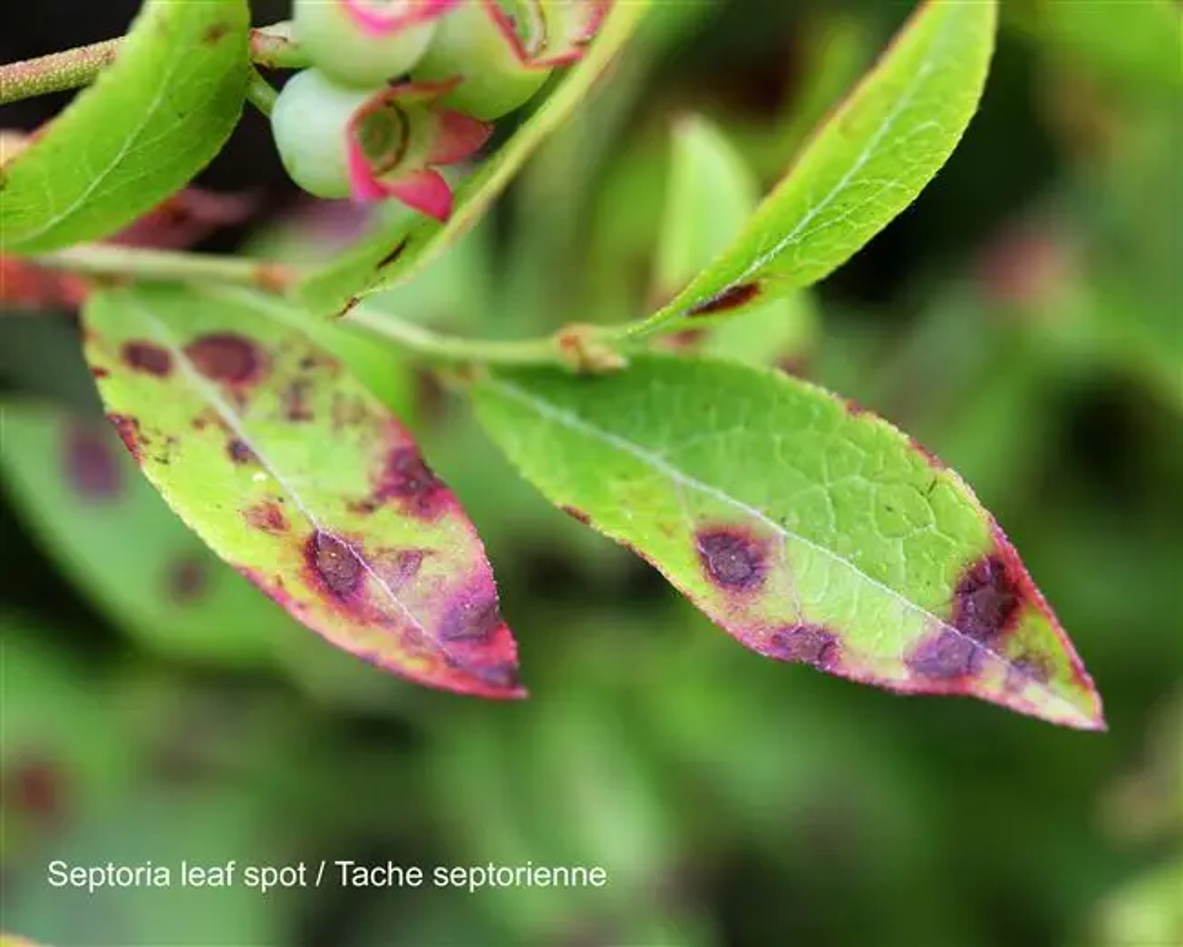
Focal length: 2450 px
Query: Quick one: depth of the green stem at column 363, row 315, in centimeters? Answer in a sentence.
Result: In this image, the depth of the green stem at column 363, row 315 is roughly 10.2cm.
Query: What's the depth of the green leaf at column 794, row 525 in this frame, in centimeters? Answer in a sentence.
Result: The depth at the green leaf at column 794, row 525 is 9.3cm.
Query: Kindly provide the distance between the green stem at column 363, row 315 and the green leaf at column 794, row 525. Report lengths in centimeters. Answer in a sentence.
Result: As the crow flies, the green stem at column 363, row 315 to the green leaf at column 794, row 525 is 2.1cm.
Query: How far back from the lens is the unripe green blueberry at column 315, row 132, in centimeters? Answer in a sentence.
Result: The z-distance from the camera to the unripe green blueberry at column 315, row 132 is 8.5cm.
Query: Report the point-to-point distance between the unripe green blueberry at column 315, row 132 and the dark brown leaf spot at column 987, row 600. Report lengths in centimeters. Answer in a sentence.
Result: Between the unripe green blueberry at column 315, row 132 and the dark brown leaf spot at column 987, row 600, the distance is 2.9cm.
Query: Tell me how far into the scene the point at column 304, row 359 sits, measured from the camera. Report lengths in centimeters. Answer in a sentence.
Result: The camera sees the point at column 304, row 359 at a depth of 10.1cm.
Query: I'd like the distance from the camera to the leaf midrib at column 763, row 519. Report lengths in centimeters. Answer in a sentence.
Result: Measured from the camera, the leaf midrib at column 763, row 519 is 9.3cm away.
